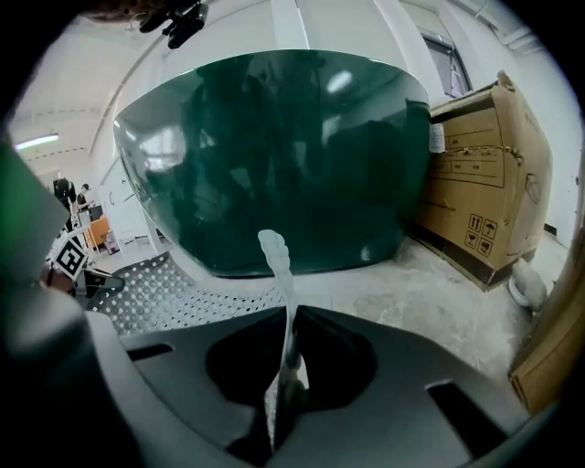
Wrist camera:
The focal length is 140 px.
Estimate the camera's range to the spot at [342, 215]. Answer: 11.8 in.
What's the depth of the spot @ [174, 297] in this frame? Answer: 13.3 in.
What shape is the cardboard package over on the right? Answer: Boxy, with flat sides
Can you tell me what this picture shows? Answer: A wide-angle view from a gripper holding a thin whitish strip in front of a large, glossy dark green object, with a cardboard box to the right and a bright white room behind.
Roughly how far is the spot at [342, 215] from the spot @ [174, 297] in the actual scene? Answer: 21.6 in.
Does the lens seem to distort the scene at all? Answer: Yes, a fisheye look with dark corners
